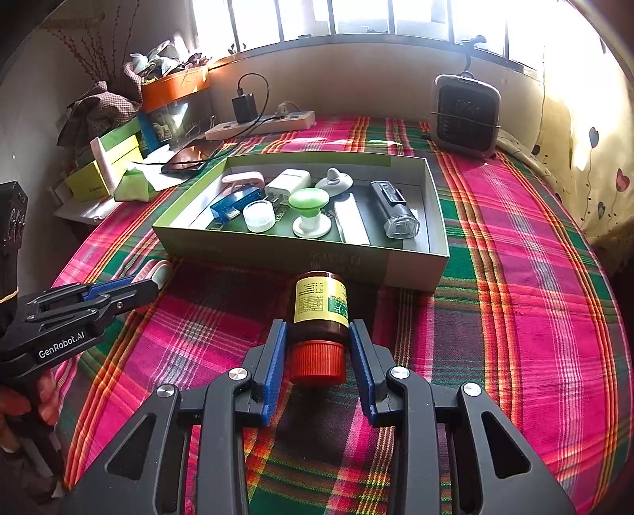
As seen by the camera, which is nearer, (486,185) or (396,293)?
(396,293)

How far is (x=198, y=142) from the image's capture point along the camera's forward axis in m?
0.422

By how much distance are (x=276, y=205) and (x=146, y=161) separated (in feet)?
0.934

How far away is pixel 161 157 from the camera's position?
351mm

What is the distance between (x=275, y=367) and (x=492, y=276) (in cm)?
17.5

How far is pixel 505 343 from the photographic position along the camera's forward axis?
0.393 ft

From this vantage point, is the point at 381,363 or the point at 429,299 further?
the point at 429,299

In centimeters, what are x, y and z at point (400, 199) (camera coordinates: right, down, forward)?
(7.4, -5.8, 19.7)

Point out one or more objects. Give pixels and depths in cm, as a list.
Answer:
- fan heater (466, 115): 27.1 cm
- brown bottle (320, 305): 11.8 cm
- open green box (277, 250): 16.4 cm
- black light (394, 210): 18.6 cm

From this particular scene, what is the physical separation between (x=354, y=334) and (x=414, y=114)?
1.886ft

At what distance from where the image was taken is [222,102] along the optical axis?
23.06 inches

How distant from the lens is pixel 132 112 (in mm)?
387

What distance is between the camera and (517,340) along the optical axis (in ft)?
0.390

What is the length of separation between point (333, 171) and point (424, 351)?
7.10 inches

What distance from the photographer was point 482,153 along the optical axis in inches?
11.68

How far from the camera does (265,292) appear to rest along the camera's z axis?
173mm

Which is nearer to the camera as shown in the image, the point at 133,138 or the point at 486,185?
the point at 486,185

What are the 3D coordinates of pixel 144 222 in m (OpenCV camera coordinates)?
(-0.238, -0.060, 0.274)
